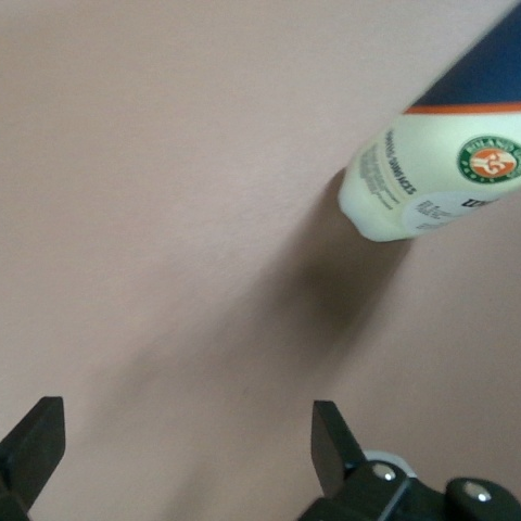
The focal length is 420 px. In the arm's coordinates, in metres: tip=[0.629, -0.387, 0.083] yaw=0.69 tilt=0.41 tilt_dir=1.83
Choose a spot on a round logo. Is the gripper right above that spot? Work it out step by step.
Round logo: at (490, 160)
Where the gripper would land: (172, 412)
Error right in the image ~ 0.131 m
Error up in the image ~ 0.110 m
Image right, in the arm's axes = (cos(yaw), sin(yaw)) = (cos(0.69), sin(0.69)) = (0.771, 0.637)
Image up, in the arm's axes = (-sin(yaw), cos(yaw)) = (-0.637, 0.771)
Move = error right * image right + error up * image up = 0.131 * (0.771, 0.637) + 0.110 * (-0.637, 0.771) = (0.031, 0.168) m
New position = tip + move = (0.629, -0.387) + (0.031, 0.168) = (0.660, -0.219) m
Distance to move = sqrt(0.031**2 + 0.168**2) = 0.171 m
Lined up (within 0.02 m)? 0.171 >= 0.02, so no
